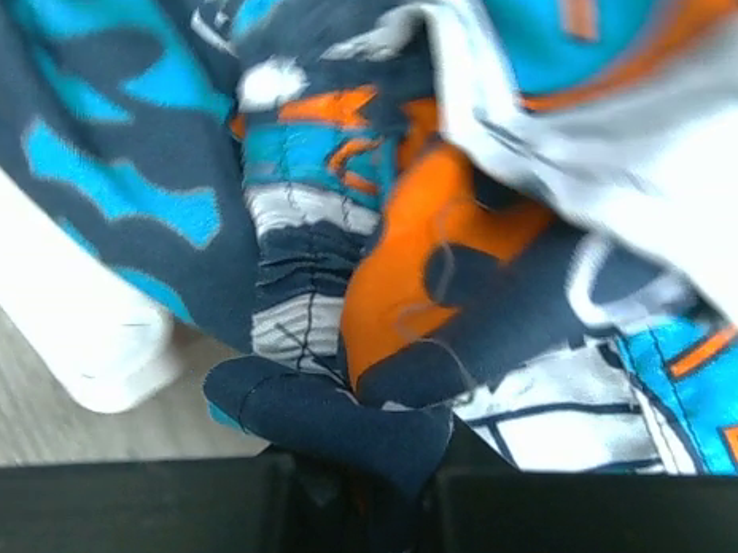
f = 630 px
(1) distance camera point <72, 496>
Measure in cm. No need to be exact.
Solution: 3
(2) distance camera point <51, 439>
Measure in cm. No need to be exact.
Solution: 17
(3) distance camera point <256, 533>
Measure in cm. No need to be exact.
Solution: 3
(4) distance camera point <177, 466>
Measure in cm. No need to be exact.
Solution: 3
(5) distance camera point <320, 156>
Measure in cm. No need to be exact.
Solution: 14
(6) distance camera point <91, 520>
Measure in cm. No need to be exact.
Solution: 3
